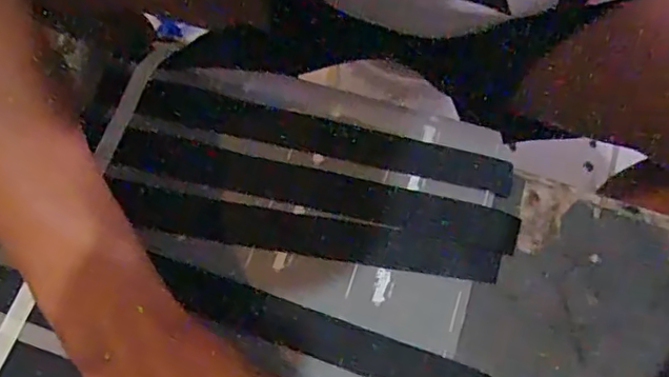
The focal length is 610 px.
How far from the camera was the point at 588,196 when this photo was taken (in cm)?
38.0

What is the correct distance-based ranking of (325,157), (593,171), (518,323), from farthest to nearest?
(593,171) > (325,157) > (518,323)

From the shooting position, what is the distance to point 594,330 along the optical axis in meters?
0.35

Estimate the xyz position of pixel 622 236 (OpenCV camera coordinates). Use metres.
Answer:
(0.175, 0.029, 0.369)

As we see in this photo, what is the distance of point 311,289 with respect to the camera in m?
0.36

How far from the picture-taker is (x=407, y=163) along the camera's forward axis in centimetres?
38.5

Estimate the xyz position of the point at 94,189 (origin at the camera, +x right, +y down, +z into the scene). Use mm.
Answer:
(-124, 0, 312)

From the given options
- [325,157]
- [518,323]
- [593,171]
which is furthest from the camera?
[593,171]

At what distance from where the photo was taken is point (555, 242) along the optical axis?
36.8cm

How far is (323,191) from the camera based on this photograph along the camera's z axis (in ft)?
1.25

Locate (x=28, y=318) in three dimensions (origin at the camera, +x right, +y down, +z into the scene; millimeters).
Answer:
(-178, 76, 352)

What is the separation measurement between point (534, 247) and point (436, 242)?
6.0 cm

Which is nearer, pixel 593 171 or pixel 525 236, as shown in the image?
pixel 525 236

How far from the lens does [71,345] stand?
29.0 cm

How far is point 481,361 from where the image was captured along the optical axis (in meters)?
0.34

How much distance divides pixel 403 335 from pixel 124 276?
0.16 m

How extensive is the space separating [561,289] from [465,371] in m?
0.08

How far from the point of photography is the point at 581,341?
34.6cm

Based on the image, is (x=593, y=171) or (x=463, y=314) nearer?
(x=463, y=314)

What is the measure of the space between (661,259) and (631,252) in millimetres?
17

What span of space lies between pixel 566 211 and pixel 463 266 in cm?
7.6

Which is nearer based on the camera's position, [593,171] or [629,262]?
[629,262]

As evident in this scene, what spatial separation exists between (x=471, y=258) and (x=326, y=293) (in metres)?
0.09
